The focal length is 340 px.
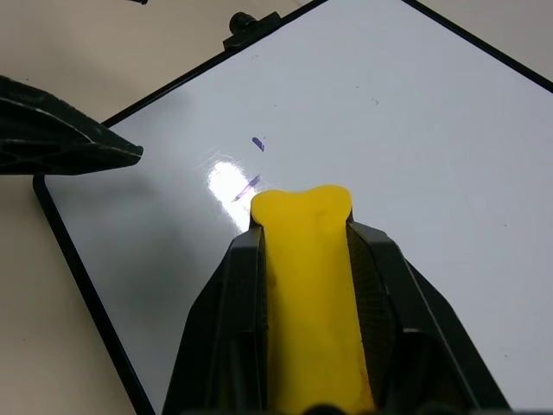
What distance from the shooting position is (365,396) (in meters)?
0.08

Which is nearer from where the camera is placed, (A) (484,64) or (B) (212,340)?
(B) (212,340)

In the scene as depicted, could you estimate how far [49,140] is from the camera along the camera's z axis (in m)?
0.10

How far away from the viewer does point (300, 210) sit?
0.345 ft

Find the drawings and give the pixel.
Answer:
(258, 143)

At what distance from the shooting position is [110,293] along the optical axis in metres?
0.13

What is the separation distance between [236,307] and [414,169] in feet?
0.36

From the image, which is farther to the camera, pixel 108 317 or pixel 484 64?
pixel 484 64

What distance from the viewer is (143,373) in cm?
11.3

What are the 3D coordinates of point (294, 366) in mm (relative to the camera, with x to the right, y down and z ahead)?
(5, 39, 84)

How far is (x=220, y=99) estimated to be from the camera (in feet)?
0.54

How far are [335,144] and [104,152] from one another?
93 mm

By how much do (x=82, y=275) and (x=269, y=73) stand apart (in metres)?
0.12

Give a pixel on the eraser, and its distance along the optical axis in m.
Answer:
(309, 284), 0.093 m

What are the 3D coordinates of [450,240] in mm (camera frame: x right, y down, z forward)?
(69, 13, 132)

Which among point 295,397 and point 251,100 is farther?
point 251,100

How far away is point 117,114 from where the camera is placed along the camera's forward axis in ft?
0.53

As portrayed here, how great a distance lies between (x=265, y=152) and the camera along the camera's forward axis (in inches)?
5.90

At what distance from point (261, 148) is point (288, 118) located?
20 mm
